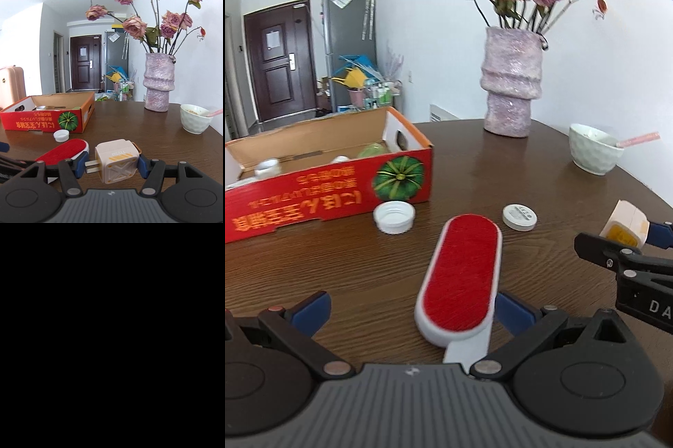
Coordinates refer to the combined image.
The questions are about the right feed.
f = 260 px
the white cap @ (394,217) / the red cardboard box @ (304,203) distance: 99 millimeters
the white cap @ (394,217) grip opening: 42 millimeters
camera proximity the red-faced lint brush @ (459,278) vs the small round disc @ (519,217): the red-faced lint brush
